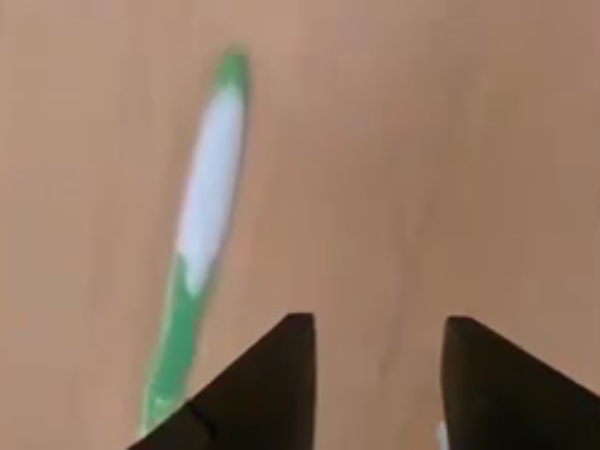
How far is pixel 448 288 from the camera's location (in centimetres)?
21.8

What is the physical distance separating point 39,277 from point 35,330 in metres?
0.018

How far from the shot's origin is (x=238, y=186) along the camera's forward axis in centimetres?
22.1

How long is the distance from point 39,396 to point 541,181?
0.174 m

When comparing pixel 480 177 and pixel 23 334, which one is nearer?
pixel 480 177

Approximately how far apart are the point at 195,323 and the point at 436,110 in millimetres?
98

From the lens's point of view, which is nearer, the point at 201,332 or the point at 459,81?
the point at 459,81

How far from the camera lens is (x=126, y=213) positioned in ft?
0.751

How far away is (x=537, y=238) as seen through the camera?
0.211m

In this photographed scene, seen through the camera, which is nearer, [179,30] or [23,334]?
[179,30]

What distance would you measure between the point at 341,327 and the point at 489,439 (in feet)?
0.465

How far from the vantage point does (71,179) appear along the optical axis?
229mm

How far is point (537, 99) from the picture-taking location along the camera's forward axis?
20.4cm

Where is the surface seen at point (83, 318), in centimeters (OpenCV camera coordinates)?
(-7.0, 3.0, 23.8)

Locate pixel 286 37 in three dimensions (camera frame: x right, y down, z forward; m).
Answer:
(-0.004, -0.054, 0.211)

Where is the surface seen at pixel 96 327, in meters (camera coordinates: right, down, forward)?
(-0.065, 0.033, 0.238)

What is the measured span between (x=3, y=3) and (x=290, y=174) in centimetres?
10.1

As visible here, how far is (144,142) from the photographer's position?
0.224 m

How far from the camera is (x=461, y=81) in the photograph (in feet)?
0.675

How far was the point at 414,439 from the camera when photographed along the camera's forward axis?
0.228 m
